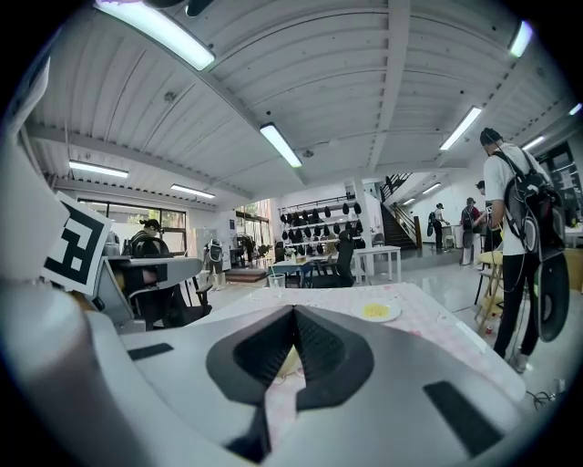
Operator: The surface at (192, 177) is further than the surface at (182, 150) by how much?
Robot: 0.74 m.
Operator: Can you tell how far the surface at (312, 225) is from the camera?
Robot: 3.32 m.
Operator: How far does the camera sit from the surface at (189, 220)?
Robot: 4.07 m.
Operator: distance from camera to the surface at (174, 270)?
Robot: 0.12 m.
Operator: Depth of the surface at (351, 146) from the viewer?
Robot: 2.51 m.
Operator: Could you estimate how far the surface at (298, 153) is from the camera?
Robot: 2.63 m.
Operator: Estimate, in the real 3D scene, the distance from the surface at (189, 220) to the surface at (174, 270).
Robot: 5.32 m.
